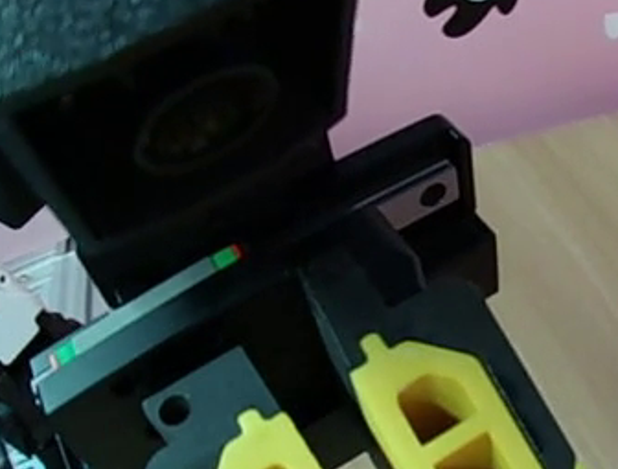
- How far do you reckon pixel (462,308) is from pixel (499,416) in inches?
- 0.8 inches
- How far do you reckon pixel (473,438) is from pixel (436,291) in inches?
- 1.0 inches
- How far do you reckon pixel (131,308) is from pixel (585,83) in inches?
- 32.9 inches
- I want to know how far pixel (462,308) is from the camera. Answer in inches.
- 5.0 inches
